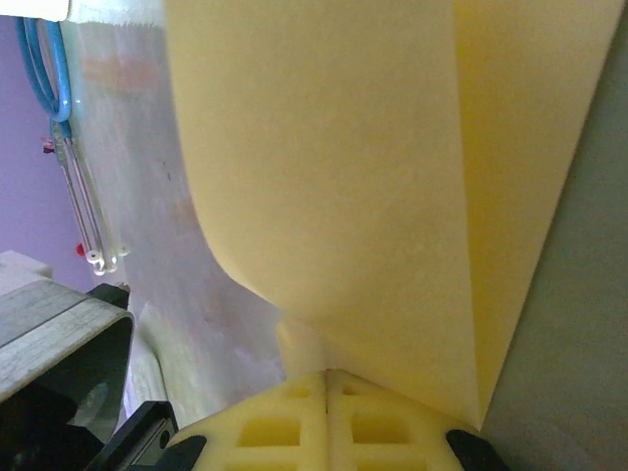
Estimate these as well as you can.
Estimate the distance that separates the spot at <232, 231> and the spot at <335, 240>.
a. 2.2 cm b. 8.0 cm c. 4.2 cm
c

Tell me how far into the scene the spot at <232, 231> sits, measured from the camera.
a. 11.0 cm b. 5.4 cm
a

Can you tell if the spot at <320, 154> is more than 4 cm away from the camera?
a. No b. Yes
b

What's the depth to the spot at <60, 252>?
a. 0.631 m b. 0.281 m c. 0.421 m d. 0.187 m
a

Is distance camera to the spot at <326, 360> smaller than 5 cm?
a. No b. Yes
a

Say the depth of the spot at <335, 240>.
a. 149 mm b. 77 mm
b

